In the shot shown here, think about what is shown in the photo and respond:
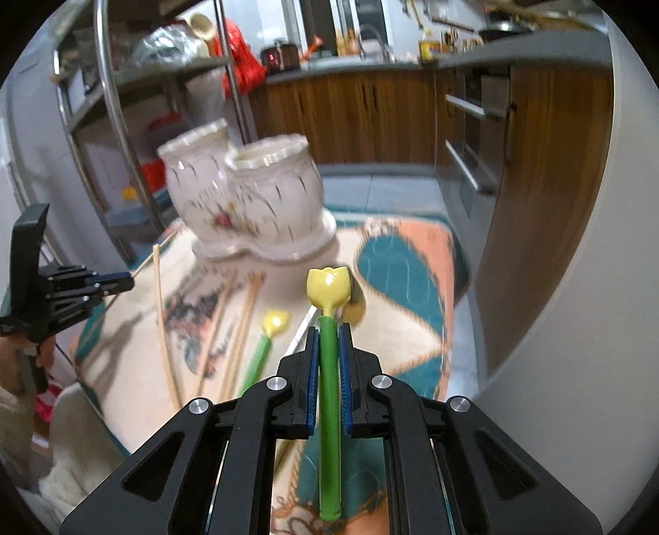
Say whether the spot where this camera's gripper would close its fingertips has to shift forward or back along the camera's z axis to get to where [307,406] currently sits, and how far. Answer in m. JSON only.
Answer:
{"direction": "back", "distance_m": 0.058}

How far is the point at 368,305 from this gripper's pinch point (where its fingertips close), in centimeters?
8.9

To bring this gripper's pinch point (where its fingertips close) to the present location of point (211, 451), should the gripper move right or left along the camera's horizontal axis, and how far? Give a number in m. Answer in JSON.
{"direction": "left", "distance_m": 0.036}

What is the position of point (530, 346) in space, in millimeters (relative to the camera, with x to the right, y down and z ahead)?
(204, 75, 190)

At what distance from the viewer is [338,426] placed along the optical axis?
0.091 m

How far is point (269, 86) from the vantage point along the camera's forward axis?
1.286m

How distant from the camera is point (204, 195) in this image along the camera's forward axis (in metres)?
0.216

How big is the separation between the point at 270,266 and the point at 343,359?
19.3cm

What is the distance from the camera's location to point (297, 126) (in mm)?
1472

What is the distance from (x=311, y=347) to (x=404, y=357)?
0.097m

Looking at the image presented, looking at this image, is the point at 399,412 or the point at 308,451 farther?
the point at 308,451

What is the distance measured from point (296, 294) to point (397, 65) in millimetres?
1506

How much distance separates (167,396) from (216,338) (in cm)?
7.2

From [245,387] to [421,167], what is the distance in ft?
5.495

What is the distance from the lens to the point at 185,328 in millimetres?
218

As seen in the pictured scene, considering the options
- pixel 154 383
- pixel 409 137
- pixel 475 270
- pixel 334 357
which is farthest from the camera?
pixel 409 137

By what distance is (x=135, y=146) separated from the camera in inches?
27.09

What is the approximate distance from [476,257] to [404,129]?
3.449 ft

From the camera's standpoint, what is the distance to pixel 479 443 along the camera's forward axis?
0.051 meters

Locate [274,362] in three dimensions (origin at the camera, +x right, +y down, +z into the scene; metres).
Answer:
(-0.043, 0.069, 0.183)

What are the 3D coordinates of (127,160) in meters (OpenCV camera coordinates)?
(-0.490, -0.269, 0.421)

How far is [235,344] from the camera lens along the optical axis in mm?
200

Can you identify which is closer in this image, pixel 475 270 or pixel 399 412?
pixel 399 412

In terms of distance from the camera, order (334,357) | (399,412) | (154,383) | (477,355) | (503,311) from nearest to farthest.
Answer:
(399,412), (334,357), (154,383), (503,311), (477,355)

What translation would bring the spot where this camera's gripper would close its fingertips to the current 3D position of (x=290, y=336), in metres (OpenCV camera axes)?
(-0.033, 0.016, 0.072)

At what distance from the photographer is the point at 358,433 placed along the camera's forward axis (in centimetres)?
6.7
